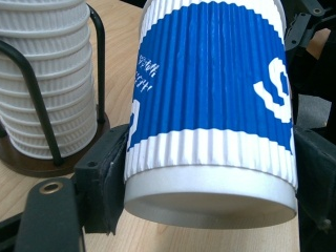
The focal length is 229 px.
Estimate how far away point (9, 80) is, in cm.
14.9
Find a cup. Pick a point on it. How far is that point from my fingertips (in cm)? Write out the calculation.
Where the fingertips would meet: pixel (202, 141), depth ≈ 11.4 cm
Cup: pixel (211, 105), depth ≈ 6.3 cm
Ahead = object depth - fingertip depth = 6.3 - 11.4 = -5.1 cm
Right of the fingertips ≈ -0.2 cm
Down from the fingertips ≈ -1.3 cm
Total distance = √(ahead² + right² + down²) = √((-5.1)² + (-0.2)² + (-1.3)²) = 5.3 cm
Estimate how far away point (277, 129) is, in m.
0.067
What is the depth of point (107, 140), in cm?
8.3
